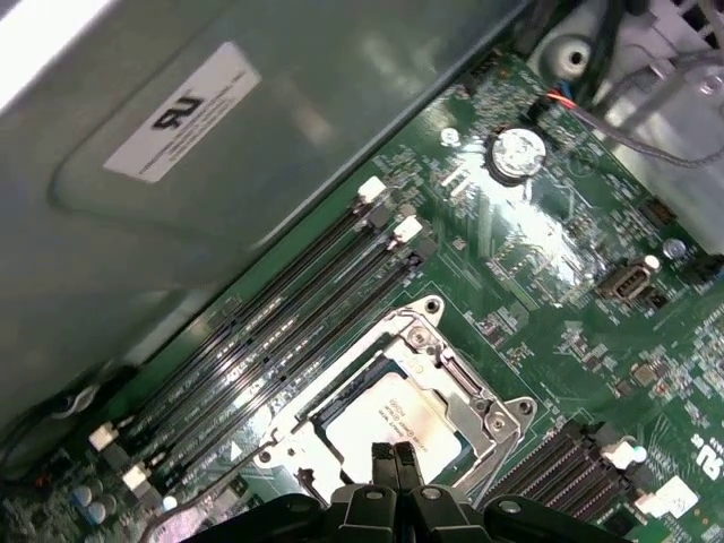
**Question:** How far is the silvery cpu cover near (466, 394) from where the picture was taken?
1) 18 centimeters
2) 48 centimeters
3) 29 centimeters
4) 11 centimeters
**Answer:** 1

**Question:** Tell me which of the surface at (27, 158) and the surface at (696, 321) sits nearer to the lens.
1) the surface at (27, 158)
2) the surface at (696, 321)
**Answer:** 1

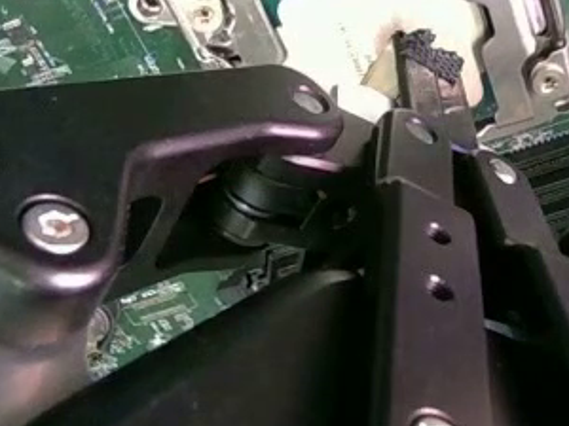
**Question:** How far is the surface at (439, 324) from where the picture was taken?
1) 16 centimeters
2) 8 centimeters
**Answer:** 2

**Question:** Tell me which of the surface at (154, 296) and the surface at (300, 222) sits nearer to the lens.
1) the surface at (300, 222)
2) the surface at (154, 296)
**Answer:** 1

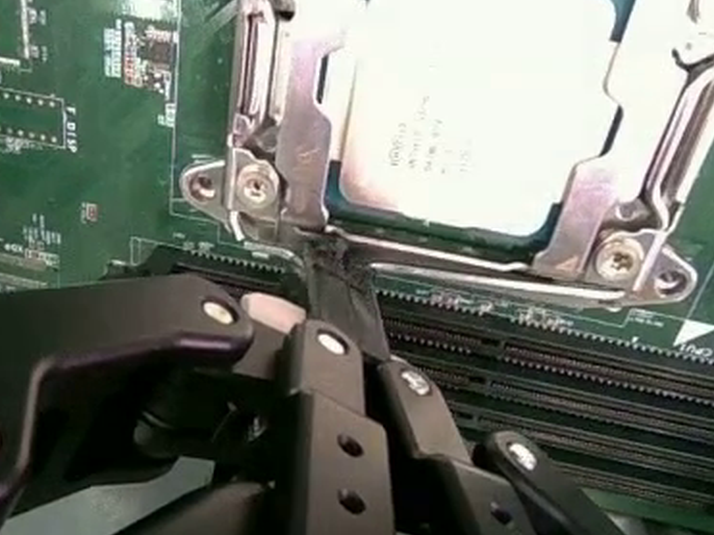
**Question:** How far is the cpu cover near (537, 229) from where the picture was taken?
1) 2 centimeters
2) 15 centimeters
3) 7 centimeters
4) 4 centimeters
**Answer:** 2

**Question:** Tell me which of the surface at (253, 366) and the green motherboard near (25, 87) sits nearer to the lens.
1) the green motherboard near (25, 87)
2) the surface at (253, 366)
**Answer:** 2

